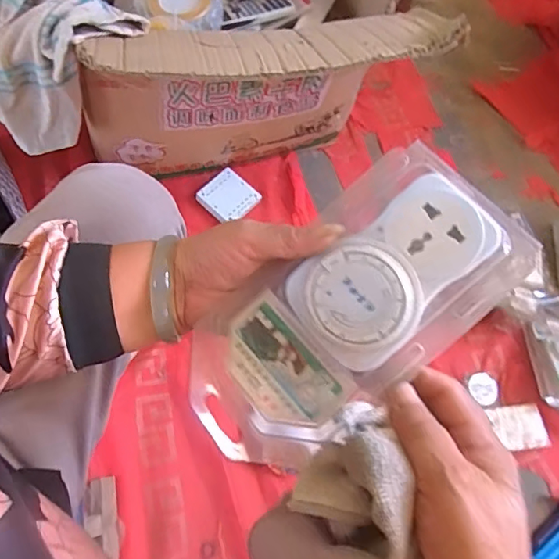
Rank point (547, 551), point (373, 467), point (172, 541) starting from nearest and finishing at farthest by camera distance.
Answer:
point (373, 467) < point (172, 541) < point (547, 551)

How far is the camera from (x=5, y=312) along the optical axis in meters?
0.301

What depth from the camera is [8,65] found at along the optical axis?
58.6cm

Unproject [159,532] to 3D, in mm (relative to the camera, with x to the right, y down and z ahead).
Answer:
(-171, 340, 741)

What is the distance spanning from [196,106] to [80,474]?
52.0 centimetres

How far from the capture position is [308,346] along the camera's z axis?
336 mm

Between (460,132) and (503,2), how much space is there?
425mm

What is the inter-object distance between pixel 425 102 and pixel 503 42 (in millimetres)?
284

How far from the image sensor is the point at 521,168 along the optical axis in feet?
3.641

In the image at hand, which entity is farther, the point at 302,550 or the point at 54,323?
the point at 302,550

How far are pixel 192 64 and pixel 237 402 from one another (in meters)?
0.376

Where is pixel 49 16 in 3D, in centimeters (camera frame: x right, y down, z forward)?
(-27.8, -31.9, 55.0)

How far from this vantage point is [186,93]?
70.7cm

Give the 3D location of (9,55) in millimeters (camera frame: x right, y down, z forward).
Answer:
(-343, -285, 578)

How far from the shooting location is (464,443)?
1.027ft

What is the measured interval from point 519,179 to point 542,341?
1.127 feet

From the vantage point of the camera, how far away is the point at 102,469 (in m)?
0.761

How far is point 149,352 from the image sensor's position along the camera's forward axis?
81.6 cm

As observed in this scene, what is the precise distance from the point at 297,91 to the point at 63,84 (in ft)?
1.140

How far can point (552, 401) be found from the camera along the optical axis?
0.879 metres

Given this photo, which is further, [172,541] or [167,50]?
[172,541]

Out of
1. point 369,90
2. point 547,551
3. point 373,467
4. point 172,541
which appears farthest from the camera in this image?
point 369,90
